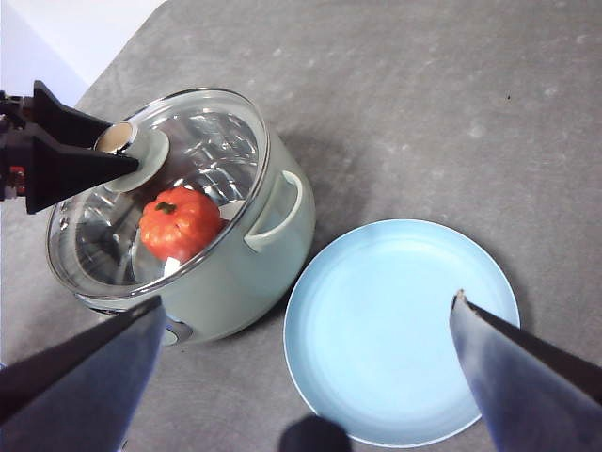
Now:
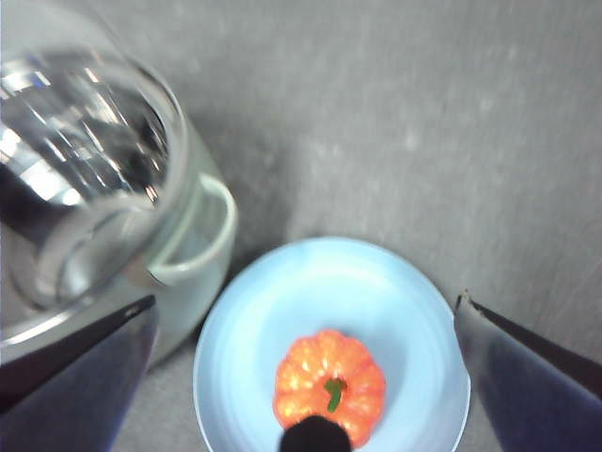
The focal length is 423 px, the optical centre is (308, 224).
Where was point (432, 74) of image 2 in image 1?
[497, 70]
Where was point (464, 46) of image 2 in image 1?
[529, 39]
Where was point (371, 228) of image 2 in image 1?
[435, 210]
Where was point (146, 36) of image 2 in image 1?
[252, 77]
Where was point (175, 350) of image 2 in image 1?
[269, 311]
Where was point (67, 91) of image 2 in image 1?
[190, 123]
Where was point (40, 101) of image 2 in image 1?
[173, 131]
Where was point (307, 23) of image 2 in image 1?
[381, 44]
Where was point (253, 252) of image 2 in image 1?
[333, 237]
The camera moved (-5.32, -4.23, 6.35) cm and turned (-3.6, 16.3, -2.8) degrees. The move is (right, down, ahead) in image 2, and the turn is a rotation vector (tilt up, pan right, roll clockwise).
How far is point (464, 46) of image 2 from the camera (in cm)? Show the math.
In image 1: (529, 39)
Lens distortion: small
Corrected for the turn = (529, 39) rotated by (3.6, -16.3, 2.8) degrees = (405, 35)
Shift in x = 405 - 464 = -59 px
Pixels from centre = 405 - 308 = 97 px
Depth = (focal length · move right - pixels from centre · move ahead) / shift = (423 · (-5.32) - 97 · 6.35) / (-59) = (-2250.36 - 615.95) / (-59) = -2866.31 / (-59) = 48.6 cm
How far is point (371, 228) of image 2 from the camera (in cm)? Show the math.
In image 1: (435, 210)
Lens distortion: small
Corrected for the turn = (435, 210) rotated by (3.6, -16.3, 2.8) degrees = (312, 187)
Shift in x = 312 - 371 = -59 px
Pixels from centre = 312 - 308 = 4 px
Depth = (focal length · move right - pixels from centre · move ahead) / shift = (423 · (-5.32) - 4 · 6.35) / (-59) = (-2250.36 - 25.4) / (-59) = -2275.76 / (-59) = 38.6 cm
